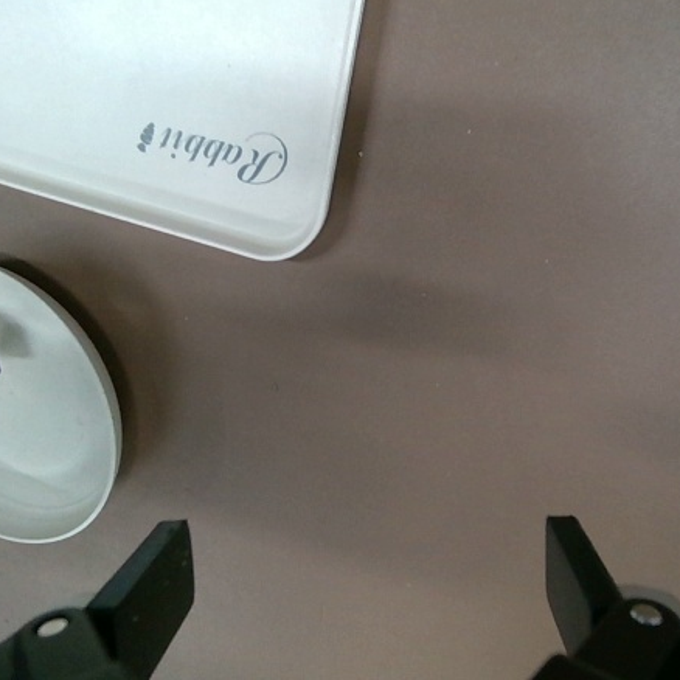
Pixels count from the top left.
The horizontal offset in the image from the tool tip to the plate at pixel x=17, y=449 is 0.257 m to the left.
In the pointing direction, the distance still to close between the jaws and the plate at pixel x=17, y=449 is 0.243 m.
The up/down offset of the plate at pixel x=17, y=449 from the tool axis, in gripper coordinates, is 0.065 m down.
